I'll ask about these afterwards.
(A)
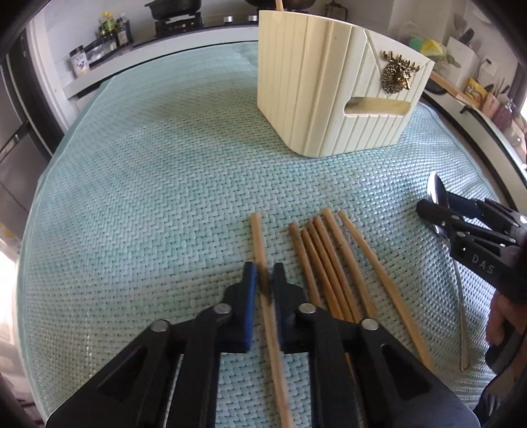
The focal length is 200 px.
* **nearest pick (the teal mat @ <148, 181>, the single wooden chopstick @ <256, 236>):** The single wooden chopstick.
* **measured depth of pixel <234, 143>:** 19.2 cm.
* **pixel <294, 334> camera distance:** 7.0 cm.
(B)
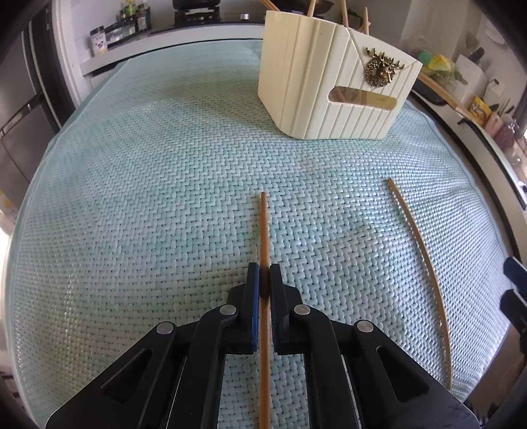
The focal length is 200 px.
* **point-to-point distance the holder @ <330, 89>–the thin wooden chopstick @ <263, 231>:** 13.6 cm.
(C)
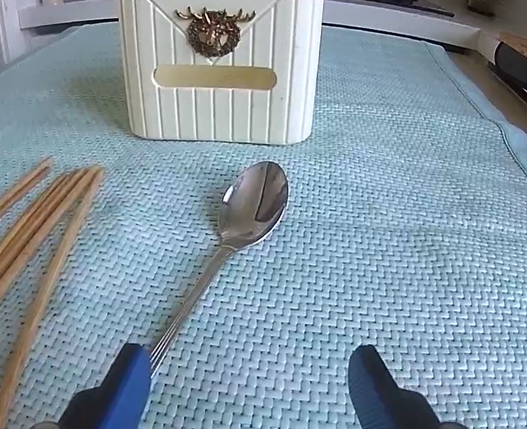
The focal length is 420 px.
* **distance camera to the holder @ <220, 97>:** 32.5 cm.
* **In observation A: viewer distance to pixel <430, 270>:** 12.6 cm.
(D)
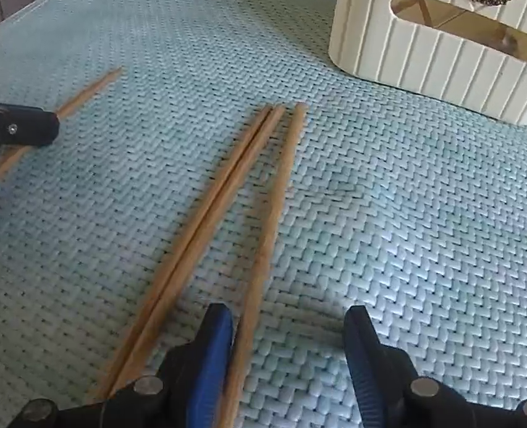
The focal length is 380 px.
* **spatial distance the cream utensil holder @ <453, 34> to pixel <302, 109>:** 10.6 cm.
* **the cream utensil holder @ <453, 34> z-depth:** 18.9 cm.
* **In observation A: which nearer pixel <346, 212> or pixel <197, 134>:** Pixel <346, 212>.
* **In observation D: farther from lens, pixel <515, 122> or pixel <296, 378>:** Pixel <515, 122>.
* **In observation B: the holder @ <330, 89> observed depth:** 14.7 cm.
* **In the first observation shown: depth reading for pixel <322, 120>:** 14.4 cm.
